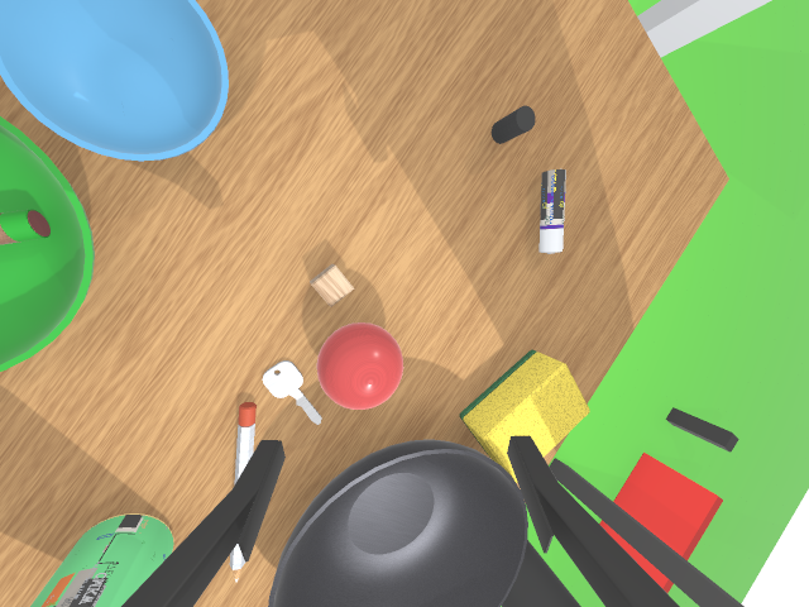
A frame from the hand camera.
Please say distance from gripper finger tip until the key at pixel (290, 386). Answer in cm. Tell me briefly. My estimate: 12.9 cm.
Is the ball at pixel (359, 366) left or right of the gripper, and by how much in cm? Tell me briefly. It's 2.1 cm to the left.
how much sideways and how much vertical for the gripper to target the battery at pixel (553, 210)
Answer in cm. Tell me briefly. The move is 12.7 cm to the right and 5.7 cm up.
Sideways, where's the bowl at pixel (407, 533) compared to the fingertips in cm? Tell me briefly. 0.8 cm to the right or so.
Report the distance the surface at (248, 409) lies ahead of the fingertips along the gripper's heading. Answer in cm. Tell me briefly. About 7.6 cm along the axis.
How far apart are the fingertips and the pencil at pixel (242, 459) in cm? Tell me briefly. That's about 15.1 cm.
